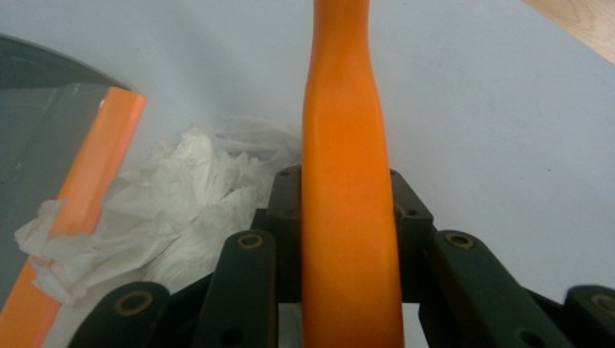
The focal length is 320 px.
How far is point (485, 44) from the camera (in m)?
0.199
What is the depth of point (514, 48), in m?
0.199
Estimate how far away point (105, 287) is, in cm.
11.3
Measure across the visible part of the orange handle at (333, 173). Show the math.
True size: about 2.2 cm
Endpoints: (302, 175), (388, 172)
Size in the image = sqrt((388 - 302)^2 + (175 - 172)^2) = 86 px
